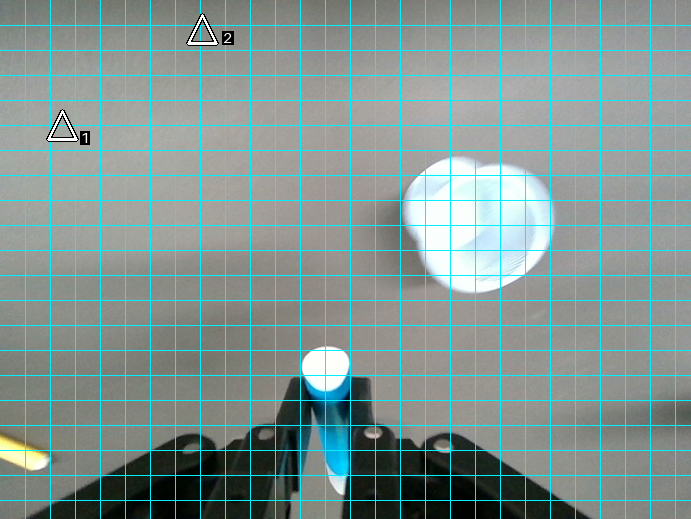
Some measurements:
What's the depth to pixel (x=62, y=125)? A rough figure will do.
About 36 cm
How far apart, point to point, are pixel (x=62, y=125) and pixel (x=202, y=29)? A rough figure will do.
About 15 cm
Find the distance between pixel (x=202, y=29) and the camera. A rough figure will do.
About 34 cm
